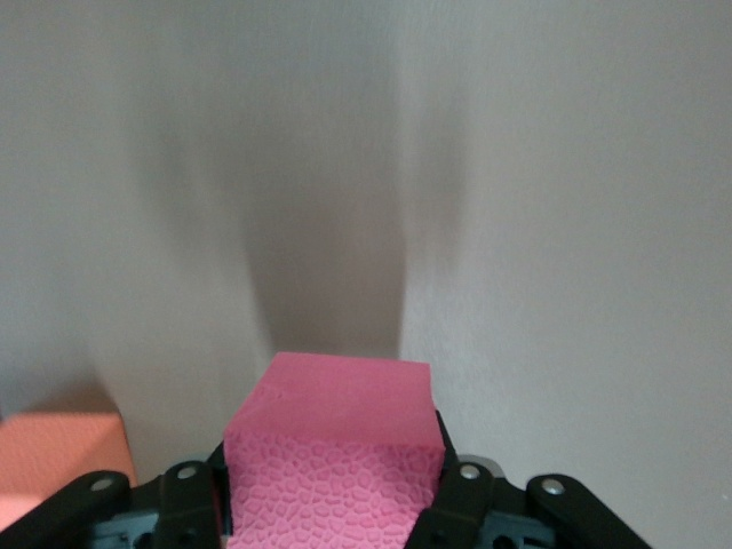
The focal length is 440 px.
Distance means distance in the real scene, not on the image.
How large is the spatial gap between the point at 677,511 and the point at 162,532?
27.3cm

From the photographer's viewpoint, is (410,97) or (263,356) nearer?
(410,97)

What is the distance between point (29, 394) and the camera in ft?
0.761

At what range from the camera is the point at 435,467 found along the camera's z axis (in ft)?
0.385

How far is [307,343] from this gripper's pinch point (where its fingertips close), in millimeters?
66

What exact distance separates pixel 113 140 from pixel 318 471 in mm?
168

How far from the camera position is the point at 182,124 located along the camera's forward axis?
0.191 meters

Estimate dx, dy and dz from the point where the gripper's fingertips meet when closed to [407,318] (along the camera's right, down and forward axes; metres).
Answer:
(0.029, -0.043, 0.049)

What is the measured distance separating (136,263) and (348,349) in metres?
0.109

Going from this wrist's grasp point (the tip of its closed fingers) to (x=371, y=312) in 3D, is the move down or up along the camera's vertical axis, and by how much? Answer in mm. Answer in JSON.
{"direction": "up", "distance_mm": 46}

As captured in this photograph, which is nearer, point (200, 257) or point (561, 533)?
point (561, 533)

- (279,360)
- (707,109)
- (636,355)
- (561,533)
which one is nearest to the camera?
(561,533)

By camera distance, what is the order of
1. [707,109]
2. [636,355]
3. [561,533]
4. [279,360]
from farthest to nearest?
[636,355], [707,109], [279,360], [561,533]

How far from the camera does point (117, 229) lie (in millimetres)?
205

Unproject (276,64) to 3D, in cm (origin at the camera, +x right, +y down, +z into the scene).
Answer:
(-3.9, -8.9, 18.3)

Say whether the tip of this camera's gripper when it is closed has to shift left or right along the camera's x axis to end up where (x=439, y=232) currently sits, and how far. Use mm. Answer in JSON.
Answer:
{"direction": "right", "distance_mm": 42}

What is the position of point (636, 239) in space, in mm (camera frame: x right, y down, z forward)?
(121, -18, 200)

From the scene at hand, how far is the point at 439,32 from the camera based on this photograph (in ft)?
0.584

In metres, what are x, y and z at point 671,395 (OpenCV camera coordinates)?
(0.152, 0.058, 0.221)

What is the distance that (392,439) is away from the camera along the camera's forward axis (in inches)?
4.69

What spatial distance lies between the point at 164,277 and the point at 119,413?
0.274 ft

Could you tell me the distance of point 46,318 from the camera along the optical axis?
0.719 feet

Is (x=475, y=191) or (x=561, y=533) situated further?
(x=475, y=191)

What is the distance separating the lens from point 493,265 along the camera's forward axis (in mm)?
205

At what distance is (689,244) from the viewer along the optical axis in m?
0.200

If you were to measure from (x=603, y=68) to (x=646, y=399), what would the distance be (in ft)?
0.525

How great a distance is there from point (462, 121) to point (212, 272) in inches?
5.21
